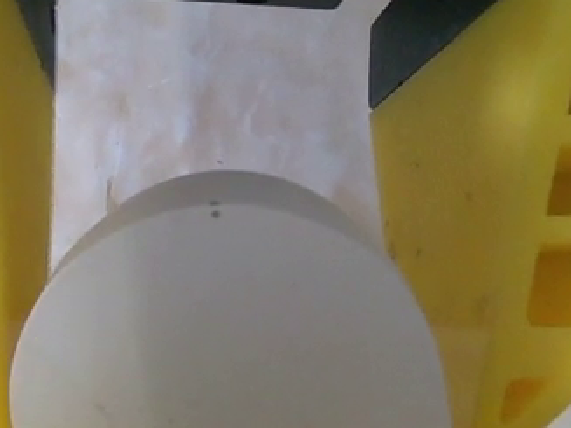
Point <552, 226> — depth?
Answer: In this image, the depth of point <552, 226> is roughly 7.5 centimetres.
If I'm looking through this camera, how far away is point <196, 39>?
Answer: Point <196, 39> is at a depth of 25.0 centimetres.
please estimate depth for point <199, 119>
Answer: The distance from the camera to point <199, 119> is 24.0 centimetres.
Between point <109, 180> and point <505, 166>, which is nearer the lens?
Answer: Comparing point <505, 166> with point <109, 180>, the nearer to the camera is point <505, 166>.
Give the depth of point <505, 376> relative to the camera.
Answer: The z-distance from the camera to point <505, 376> is 7.8 centimetres.
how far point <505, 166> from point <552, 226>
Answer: The real-world distance between point <505, 166> and point <552, 226> is approximately 0.8 centimetres.
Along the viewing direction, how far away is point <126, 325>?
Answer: The depth of point <126, 325> is 5.7 centimetres.
